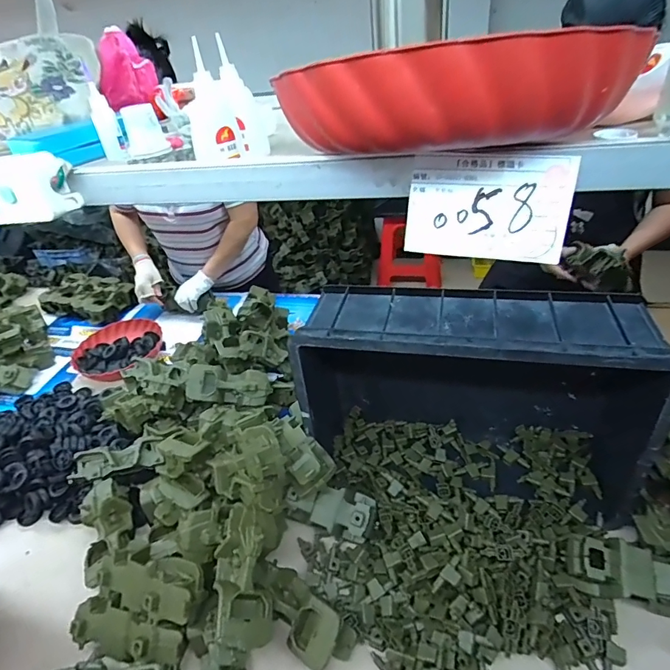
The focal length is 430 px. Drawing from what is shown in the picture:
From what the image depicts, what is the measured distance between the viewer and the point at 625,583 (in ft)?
1.957

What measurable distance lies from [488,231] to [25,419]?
1173 millimetres

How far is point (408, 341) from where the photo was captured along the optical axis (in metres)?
0.607

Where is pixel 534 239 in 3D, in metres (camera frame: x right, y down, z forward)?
(0.135, -0.065, 0.292)

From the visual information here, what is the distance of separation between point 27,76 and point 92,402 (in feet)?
2.489

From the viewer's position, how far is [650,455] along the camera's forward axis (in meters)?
0.601

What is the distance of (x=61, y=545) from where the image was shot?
2.661ft

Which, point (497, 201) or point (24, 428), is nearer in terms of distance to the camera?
point (497, 201)

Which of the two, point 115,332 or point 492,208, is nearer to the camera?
point 492,208

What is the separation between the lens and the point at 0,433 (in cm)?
100.9

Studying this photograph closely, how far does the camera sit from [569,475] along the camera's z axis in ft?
2.508

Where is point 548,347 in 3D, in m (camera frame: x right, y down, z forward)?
(0.274, 0.016, 0.555)

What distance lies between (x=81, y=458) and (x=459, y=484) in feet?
2.338

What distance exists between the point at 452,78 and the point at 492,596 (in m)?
0.646

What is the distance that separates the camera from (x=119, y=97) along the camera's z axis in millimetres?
610

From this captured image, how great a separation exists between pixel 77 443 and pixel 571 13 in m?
1.315

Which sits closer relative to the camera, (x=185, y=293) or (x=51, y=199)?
(x=51, y=199)

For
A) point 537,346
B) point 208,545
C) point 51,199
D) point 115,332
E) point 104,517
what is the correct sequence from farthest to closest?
point 115,332, point 104,517, point 208,545, point 537,346, point 51,199

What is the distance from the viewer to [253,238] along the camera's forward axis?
149.6 cm

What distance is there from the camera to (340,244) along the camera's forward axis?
2647 mm

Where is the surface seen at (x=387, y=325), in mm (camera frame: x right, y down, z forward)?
(79, -14, 652)

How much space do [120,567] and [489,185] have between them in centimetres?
70.6

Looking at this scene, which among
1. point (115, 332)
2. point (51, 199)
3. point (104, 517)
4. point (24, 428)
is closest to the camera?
point (51, 199)
